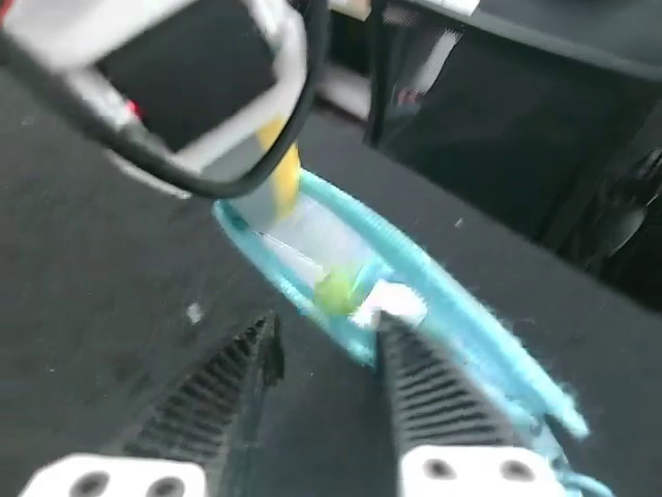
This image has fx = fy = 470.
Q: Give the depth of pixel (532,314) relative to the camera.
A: 0.344 m.
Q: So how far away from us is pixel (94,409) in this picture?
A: 0.213 m.
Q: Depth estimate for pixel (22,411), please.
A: 0.205 m.
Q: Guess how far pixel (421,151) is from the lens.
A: 0.773 m.
